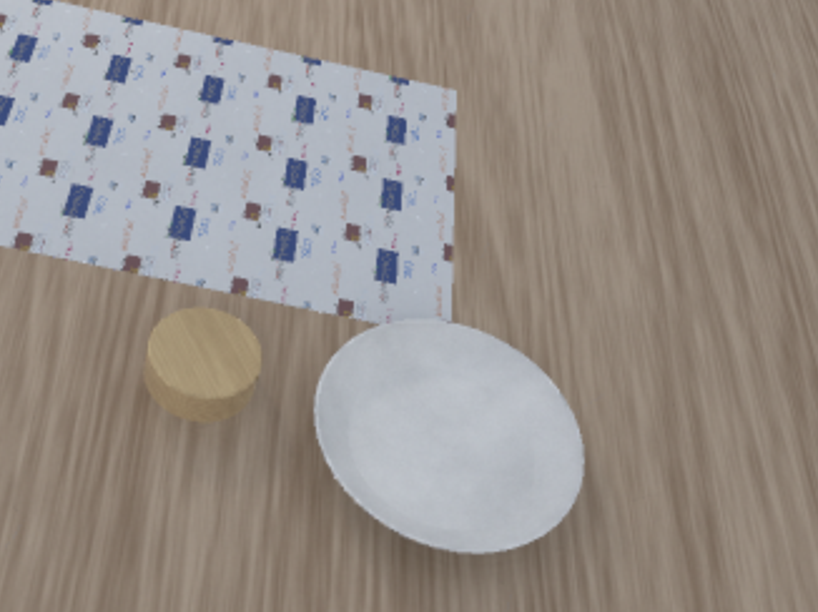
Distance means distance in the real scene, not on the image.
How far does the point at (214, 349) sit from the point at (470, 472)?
13.9 centimeters.
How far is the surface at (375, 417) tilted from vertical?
90 deg.
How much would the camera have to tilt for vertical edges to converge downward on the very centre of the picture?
43 deg.
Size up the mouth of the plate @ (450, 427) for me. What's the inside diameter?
13.3 centimeters.
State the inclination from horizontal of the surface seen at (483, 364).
32 deg.
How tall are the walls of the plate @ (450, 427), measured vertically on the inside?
1.5 centimeters.
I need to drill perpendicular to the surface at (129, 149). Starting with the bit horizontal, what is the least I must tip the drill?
90 deg.
